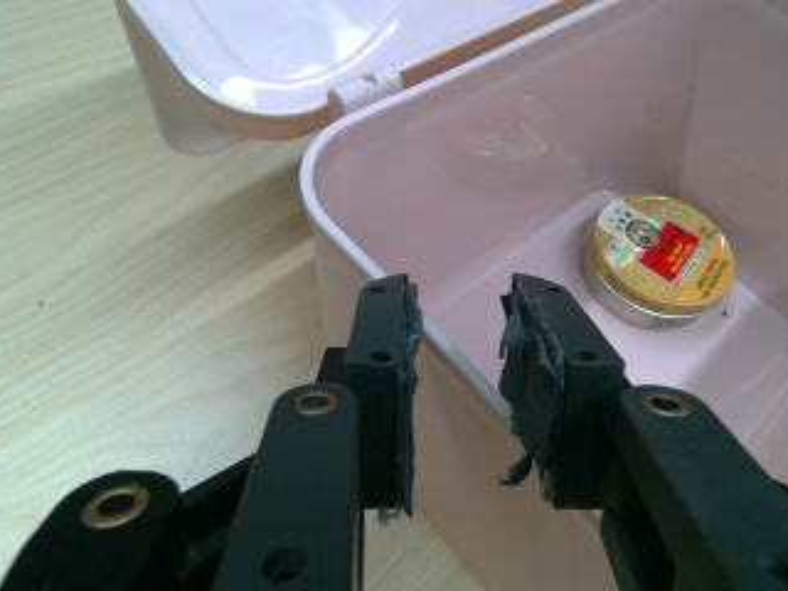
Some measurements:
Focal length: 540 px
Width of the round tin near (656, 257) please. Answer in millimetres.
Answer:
65 millimetres.
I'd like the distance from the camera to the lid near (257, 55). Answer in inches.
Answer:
8.0 inches.
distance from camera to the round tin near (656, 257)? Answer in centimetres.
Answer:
25.4 centimetres.
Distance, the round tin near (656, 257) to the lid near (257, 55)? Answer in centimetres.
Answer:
19.7 centimetres.
